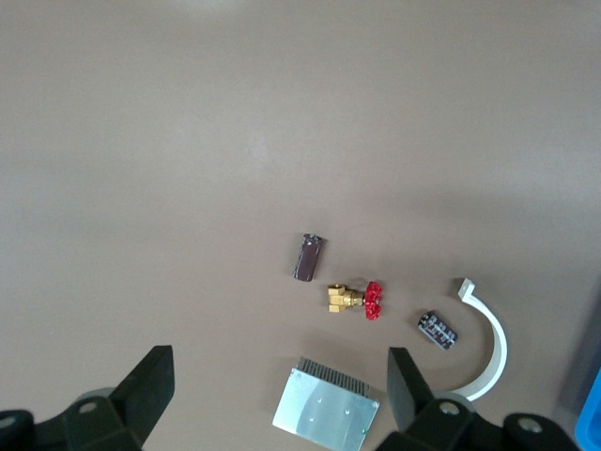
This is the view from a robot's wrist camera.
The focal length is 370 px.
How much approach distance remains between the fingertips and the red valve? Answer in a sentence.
The red valve lies ahead of the gripper tips, along the gripper axis, by 311 mm.
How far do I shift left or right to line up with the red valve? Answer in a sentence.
The arm's lateral step to align the jaws with the red valve is 103 mm to the right.
